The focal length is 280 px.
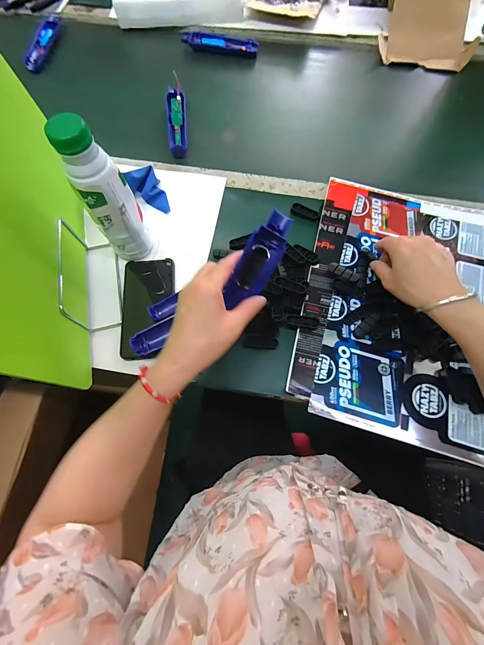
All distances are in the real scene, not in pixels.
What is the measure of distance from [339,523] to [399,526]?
0.047 m

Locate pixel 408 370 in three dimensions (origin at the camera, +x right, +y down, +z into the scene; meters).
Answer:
(0.229, 0.066, 0.392)

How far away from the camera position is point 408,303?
13.57 inches

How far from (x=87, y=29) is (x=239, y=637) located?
1058 millimetres

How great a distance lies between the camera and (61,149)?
0.291 metres

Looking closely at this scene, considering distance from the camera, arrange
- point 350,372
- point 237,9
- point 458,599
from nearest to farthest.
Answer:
point 458,599, point 350,372, point 237,9

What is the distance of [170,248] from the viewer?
466 mm

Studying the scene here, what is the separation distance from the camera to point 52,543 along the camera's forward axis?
240mm

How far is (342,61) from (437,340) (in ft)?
2.293

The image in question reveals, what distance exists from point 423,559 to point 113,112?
104.3cm

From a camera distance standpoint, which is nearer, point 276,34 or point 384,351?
point 384,351

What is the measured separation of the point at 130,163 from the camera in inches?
20.67

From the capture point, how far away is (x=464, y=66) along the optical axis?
0.622 m

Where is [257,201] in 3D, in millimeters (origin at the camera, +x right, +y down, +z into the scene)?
(28, -214, 501)

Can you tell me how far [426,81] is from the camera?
0.631 meters

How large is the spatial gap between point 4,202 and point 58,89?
583 millimetres

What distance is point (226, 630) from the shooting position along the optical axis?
6.65 inches

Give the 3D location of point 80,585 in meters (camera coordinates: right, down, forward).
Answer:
(-0.123, 0.200, 0.216)

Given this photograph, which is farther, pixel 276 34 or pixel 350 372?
pixel 276 34

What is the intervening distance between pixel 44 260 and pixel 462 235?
61.7cm

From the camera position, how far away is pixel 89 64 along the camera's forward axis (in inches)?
27.14

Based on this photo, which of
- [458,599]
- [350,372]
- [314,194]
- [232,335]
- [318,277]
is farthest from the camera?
[314,194]

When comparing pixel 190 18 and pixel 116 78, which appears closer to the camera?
pixel 190 18
